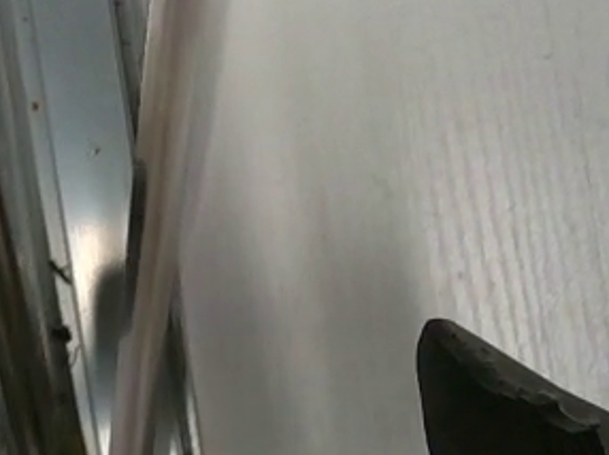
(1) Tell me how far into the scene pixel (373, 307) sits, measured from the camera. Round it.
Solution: 19 centimetres
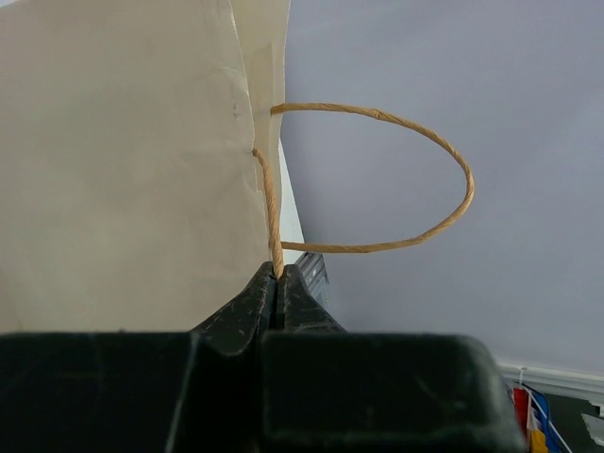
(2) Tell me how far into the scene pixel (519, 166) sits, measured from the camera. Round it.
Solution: 66 centimetres
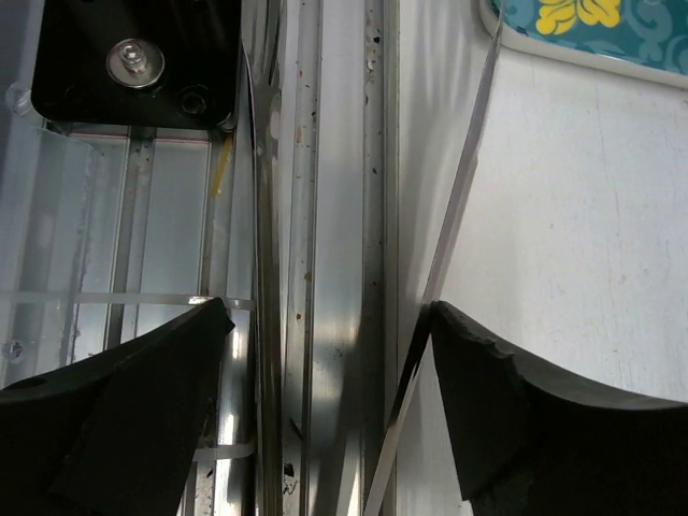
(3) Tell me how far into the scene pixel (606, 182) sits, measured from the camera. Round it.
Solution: 18 centimetres
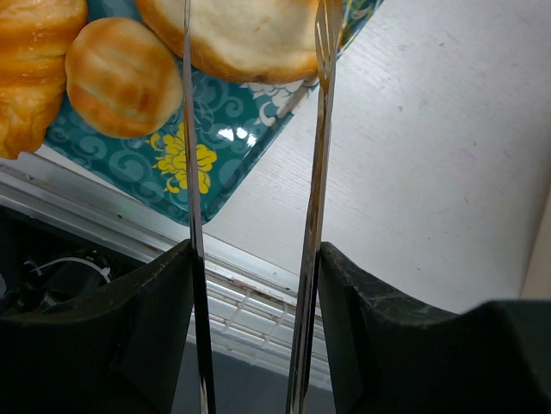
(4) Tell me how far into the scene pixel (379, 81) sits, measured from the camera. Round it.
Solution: 28 centimetres
